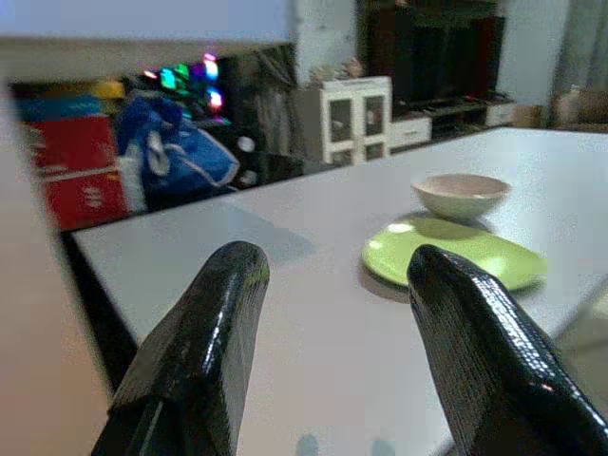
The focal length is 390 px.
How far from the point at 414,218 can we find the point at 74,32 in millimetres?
509

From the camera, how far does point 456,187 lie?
68.5 cm

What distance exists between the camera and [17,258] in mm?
215

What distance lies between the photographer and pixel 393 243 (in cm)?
55.1

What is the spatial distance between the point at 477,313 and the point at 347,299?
1.235ft

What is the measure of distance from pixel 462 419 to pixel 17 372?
0.865 ft

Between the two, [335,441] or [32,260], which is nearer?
[32,260]

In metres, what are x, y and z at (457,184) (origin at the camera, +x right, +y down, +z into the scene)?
(0.265, -0.076, 0.686)

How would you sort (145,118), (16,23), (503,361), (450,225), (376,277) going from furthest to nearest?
(145,118) > (450,225) > (376,277) > (16,23) > (503,361)

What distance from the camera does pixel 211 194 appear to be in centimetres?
97.6

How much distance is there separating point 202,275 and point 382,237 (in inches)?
19.47

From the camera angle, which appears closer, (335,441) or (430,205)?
(335,441)

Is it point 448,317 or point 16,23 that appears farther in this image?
point 16,23

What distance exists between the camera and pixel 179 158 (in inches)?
35.37

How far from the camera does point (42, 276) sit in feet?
0.740

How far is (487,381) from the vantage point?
6.3 centimetres

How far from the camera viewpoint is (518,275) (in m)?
0.452

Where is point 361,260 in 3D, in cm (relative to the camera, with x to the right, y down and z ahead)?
(7.3, 4.5, 52.7)

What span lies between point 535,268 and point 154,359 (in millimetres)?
498

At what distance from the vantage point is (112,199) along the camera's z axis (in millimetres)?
787

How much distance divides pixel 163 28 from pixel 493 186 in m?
0.578

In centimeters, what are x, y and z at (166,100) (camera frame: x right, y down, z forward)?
(-32.8, -29.8, 90.4)

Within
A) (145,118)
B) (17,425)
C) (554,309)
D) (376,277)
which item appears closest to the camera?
(17,425)
